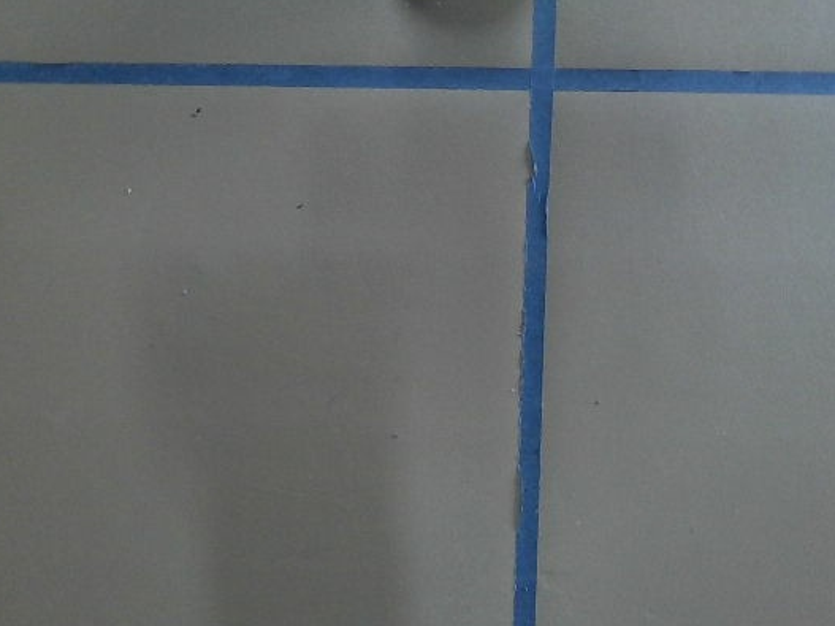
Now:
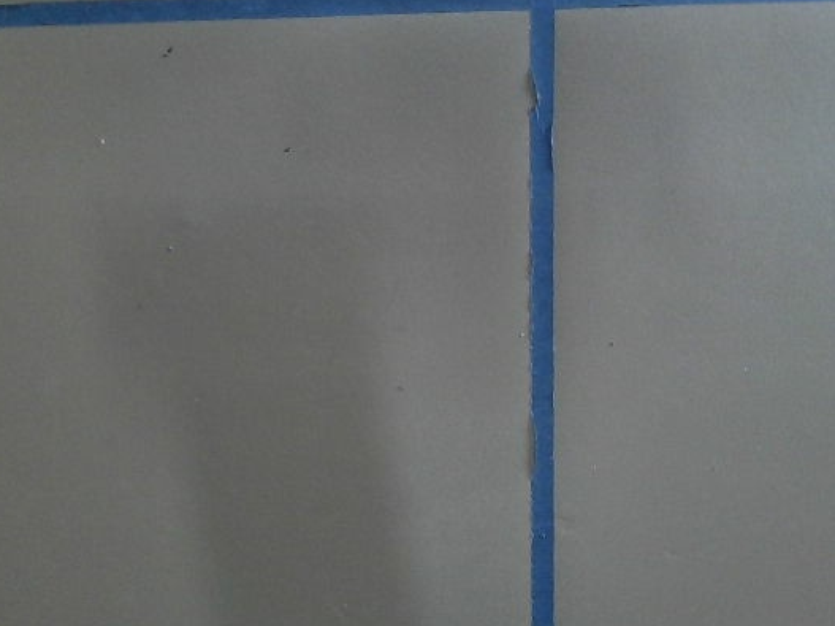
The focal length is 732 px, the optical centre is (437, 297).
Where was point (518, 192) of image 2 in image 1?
[514, 255]
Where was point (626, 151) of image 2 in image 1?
[615, 222]
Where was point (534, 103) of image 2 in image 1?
[531, 174]
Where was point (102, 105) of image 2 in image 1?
[131, 157]
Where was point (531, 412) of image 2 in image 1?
[518, 466]
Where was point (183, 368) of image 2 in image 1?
[187, 407]
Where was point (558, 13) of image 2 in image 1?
[556, 94]
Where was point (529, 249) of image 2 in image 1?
[522, 309]
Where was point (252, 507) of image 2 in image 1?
[244, 547]
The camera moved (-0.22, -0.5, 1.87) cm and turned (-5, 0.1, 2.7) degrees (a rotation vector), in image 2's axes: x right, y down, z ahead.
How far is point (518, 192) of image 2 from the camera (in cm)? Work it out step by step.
Match in image 1: (514, 255)
Lens distortion: small
Without the rotation = (514, 255) rotated by (5, -0.1, -2.7) degrees = (510, 187)
Shift in x = 510 - 518 = -8 px, too small to triangulate
Depth ~ 31.5 cm
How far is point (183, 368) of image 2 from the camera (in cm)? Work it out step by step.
Match in image 1: (187, 407)
Lens distortion: small
Without the rotation = (187, 407) rotated by (5, -0.1, -2.7) degrees = (192, 354)
Shift in y = 354 - 368 = -14 px
Pixels from centre = 354 - 297 = 57 px
Depth = (focal length * move down - pixels from centre * move ahead) / shift = (732 * (-0.5) - 57 * 1.87) / (-14) = (-366 - 106.59) / (-14) = -472.59 / (-14) = 33.8 cm
